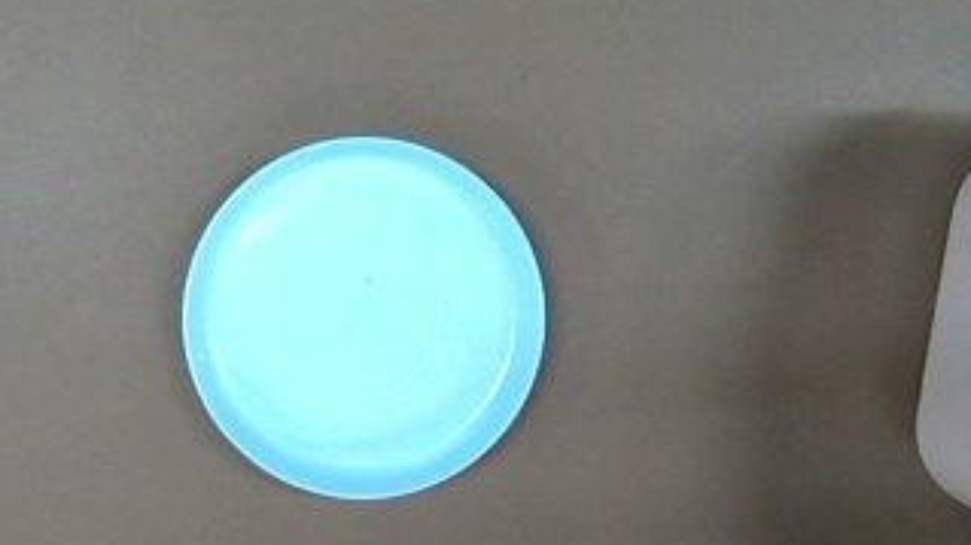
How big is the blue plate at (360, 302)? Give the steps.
Physical span ≈ 18.5 cm
Opposite edges: (363, 138), (363, 497)
Apparent span = 497 − 138 = 359 px
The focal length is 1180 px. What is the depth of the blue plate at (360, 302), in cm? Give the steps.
Depth = focal length × physical span / apparent span = 1180 × 18.5 / 359 = 60.8 cm
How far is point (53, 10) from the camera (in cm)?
60.3
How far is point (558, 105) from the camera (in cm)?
60.9
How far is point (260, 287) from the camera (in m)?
0.614
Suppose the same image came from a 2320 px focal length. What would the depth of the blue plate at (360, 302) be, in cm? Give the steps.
Depth = focal length × physical span / apparent span = 2320 × 18.5 / 359 = 119.6 cm
